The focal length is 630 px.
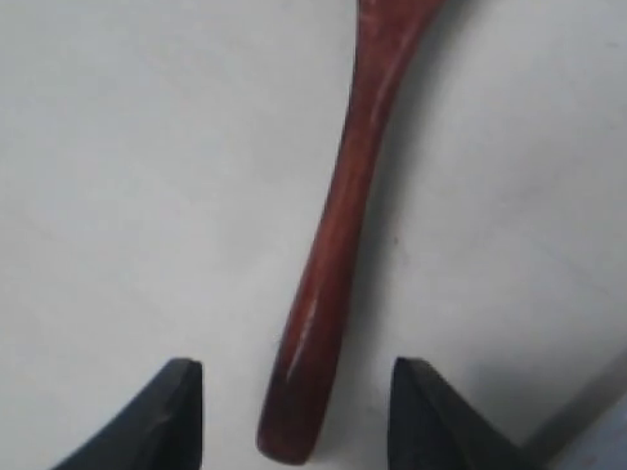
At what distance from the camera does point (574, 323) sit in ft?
0.492

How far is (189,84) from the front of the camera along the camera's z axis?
0.429 ft

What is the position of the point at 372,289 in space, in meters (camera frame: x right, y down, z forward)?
(0.014, 0.013, 0.149)

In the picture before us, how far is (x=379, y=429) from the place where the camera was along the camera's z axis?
0.166 meters

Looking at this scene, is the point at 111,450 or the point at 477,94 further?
the point at 477,94

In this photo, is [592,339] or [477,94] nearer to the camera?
[477,94]

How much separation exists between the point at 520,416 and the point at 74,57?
0.440 ft

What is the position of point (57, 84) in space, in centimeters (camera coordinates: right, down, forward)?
(-5.3, -3.1, 13.2)

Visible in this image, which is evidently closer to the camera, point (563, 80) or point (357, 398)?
point (563, 80)

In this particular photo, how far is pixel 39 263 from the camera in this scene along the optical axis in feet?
0.492

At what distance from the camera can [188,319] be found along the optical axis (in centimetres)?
15.5

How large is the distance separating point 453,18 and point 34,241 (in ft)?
0.343

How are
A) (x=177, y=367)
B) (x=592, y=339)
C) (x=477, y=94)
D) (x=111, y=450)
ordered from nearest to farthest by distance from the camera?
(x=111, y=450) → (x=177, y=367) → (x=477, y=94) → (x=592, y=339)

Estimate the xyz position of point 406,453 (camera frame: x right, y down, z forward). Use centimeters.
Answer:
(1.5, 3.6, 10.6)

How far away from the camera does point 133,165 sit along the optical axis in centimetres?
13.8

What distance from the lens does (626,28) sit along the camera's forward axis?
0.402ft

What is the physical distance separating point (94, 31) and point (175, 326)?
0.230 feet

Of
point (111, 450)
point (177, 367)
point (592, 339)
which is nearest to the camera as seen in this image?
point (111, 450)

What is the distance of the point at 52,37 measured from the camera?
128 millimetres

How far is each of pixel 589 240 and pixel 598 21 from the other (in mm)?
46

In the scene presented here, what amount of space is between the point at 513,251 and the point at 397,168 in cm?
3.3

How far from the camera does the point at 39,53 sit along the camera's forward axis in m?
0.129

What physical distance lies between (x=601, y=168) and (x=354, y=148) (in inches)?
2.17
